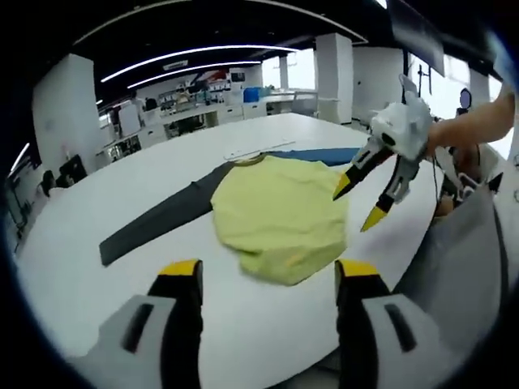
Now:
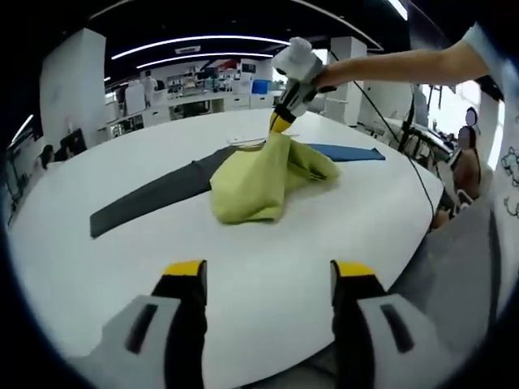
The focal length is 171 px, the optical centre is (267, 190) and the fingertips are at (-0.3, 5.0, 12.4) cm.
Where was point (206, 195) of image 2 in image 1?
[208, 216]
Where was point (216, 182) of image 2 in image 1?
[217, 202]
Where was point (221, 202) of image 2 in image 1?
[224, 222]
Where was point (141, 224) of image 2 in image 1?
[150, 250]
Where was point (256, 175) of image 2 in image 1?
[255, 190]
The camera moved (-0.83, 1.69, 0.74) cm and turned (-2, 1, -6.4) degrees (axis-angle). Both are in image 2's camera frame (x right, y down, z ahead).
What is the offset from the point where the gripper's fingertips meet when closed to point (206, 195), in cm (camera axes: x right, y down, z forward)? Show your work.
Match in image 1: (208, 216)
Lens distortion: small
Without the rotation = (208, 216) rotated by (2, -1, 6.4) degrees = (203, 203)
Parallax in y = 203 − 195 = 8 px, too small to triangulate
Depth ≈ 33.0 cm
Right of the camera ≈ -12.3 cm
Down from the camera ≈ 1.1 cm
From the fingertips = (right, down, depth) − fingertips = (-12.3, 1.1, 33.0) − (-0.3, 5.0, 12.4) = (-12.0, -3.9, 20.6) cm
Is that point where the fingertips would close? no
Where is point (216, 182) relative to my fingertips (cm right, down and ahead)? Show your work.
Match in image 1: (217, 202)
Lens distortion: small
Without the rotation = (217, 202) rotated by (2, -1, 6.4) degrees = (213, 190)
Parallax in y = 190 − 182 = 8 px, too small to triangulate
Depth ≈ 35.2 cm
Right of the camera ≈ -10.7 cm
Down from the camera ≈ -1.6 cm
From the fingertips = (right, down, depth) − fingertips = (-10.7, -1.6, 35.2) − (-0.3, 5.0, 12.4) = (-10.4, -6.6, 22.8) cm
Is that point where the fingertips would close? no
